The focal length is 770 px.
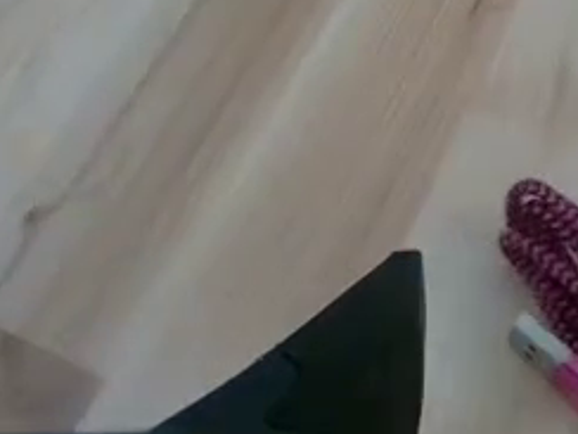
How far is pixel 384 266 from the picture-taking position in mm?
99

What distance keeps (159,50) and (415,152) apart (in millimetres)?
71

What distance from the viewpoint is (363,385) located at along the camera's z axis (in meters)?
0.069

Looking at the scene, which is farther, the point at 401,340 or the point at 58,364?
the point at 58,364

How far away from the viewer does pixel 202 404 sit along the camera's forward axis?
2.72 inches

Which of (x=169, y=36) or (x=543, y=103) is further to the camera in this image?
(x=169, y=36)

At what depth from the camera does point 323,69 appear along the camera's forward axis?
194mm

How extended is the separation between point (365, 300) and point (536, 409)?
87mm

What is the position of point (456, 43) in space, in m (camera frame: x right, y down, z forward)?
(0.043, -0.045, 0.192)

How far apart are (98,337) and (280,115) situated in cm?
6.4

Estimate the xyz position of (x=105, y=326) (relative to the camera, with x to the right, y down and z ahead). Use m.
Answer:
(-0.037, 0.023, 0.177)

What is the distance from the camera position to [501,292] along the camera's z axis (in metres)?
0.167

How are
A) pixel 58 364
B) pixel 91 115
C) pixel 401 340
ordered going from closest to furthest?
pixel 401 340 < pixel 58 364 < pixel 91 115

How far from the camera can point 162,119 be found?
195 millimetres

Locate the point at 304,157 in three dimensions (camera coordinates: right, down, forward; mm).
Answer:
(4, -14, 186)

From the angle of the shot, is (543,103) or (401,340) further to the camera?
(543,103)

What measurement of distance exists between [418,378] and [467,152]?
99 millimetres

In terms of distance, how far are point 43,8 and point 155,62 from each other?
35 mm

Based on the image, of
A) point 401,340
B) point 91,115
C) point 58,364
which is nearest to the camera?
point 401,340

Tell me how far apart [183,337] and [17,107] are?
73 millimetres

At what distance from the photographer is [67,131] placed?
0.646 ft

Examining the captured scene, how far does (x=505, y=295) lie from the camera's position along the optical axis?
0.167 meters

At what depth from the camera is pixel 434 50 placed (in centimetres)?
19.2
